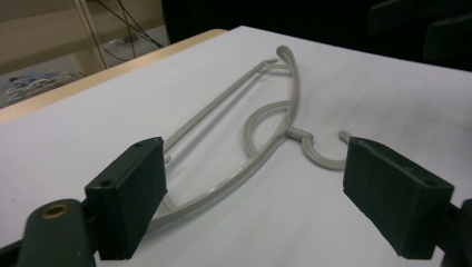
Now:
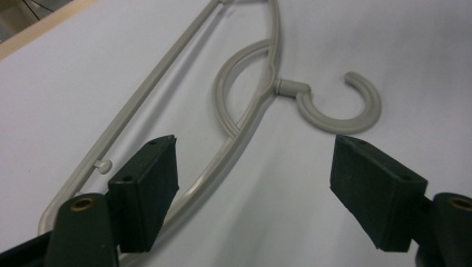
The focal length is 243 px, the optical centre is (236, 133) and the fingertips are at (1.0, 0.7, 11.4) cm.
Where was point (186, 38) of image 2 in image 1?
[229, 92]
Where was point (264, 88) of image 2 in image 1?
[280, 131]
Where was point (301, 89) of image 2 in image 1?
[306, 135]
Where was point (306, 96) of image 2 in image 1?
[309, 141]
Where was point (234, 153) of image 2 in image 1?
[252, 168]
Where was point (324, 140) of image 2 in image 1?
[320, 173]
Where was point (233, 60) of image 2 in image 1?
[260, 110]
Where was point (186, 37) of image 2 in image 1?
[229, 91]
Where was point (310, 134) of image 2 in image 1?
[309, 167]
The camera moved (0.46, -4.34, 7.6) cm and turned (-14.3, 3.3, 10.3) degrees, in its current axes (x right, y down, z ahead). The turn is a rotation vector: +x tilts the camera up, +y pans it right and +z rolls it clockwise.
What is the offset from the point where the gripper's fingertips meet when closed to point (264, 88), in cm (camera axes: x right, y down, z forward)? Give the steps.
In image 1: (280, 131)
Lens distortion: small
Without the rotation = (280, 131) rotated by (14.3, -3.3, -10.3) degrees = (260, 63)
Disparity in y = 63 - 88 = -25 px
Pixels from centre = 63 - 133 = -70 px
Depth = (focal length * move down - pixels from centre * move ahead) / disparity = (243 * (-4.34) - (-70) * 7.6) / (-25) = (-1054.62 - (-532)) / (-25) = -522.62 / (-25) = 20.9 cm
Right of the camera = (x - centre x) * depth / focal length = (264 - 236) * 20.9 / 243 = 2.4 cm
Down from the camera = (y - centre y) * depth / focal length = (88 - 133) * 20.9 / 243 = -3.9 cm
From the fingertips = (right, down, depth) - fingertips = (2.4, -3.9, 20.9) - (1.0, 0.7, 11.4) = (1.4, -4.6, 9.5) cm
Between the fingers? no
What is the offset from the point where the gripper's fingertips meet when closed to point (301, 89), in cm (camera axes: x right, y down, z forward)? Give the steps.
In image 1: (306, 135)
Lens distortion: small
Without the rotation = (306, 135) rotated by (14.3, -3.3, -10.3) degrees = (287, 62)
Disparity in y = 62 - 89 = -27 px
Pixels from centre = 62 - 133 = -71 px
Depth = (focal length * move down - pixels from centre * move ahead) / disparity = (243 * (-4.34) - (-71) * 7.6) / (-27) = (-1054.62 - (-539.6)) / (-27) = -515.02 / (-27) = 19.1 cm
Right of the camera = (x - centre x) * depth / focal length = (301 - 236) * 19.1 / 243 = 5.1 cm
Down from the camera = (y - centre y) * depth / focal length = (89 - 133) * 19.1 / 243 = -3.5 cm
From the fingertips = (right, down, depth) - fingertips = (5.1, -3.5, 19.1) - (1.0, 0.7, 11.4) = (4.1, -4.2, 7.7) cm
Between the fingers? no
